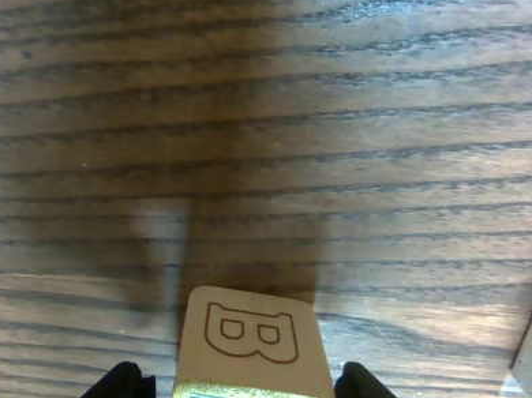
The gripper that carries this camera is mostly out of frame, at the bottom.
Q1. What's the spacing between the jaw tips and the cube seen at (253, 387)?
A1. 0.8 inches

